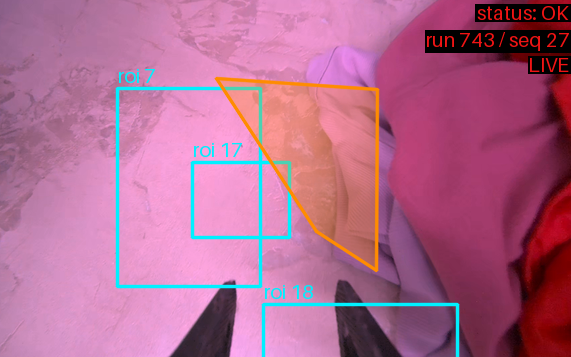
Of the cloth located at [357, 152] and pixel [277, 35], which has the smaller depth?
The cloth located at [357, 152]
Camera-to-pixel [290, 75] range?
21.4 cm
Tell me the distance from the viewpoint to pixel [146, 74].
23.4 cm
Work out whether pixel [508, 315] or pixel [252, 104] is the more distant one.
Pixel [252, 104]
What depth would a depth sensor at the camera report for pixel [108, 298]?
17.8 cm
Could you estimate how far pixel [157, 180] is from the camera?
20.0 cm
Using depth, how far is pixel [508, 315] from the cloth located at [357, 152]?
10.4 cm
